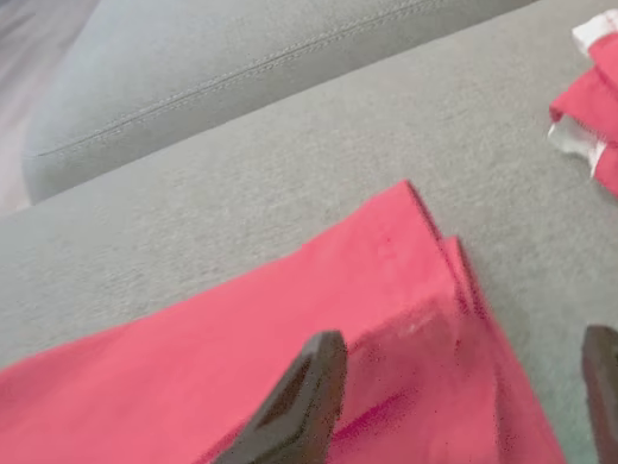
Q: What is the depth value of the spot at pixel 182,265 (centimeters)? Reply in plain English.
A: Approximately 24.5 cm.
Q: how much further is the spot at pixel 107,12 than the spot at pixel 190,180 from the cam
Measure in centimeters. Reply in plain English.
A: Around 44.6 cm, I think.
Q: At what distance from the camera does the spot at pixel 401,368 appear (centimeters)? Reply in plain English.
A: Its depth is about 14.1 cm.
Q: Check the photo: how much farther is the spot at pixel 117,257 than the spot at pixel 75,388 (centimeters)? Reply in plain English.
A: Something like 8.2 cm.
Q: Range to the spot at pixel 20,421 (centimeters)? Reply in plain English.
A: 19.3 cm from the camera.
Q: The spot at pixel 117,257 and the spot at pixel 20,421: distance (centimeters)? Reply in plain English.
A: approx 9.4 cm
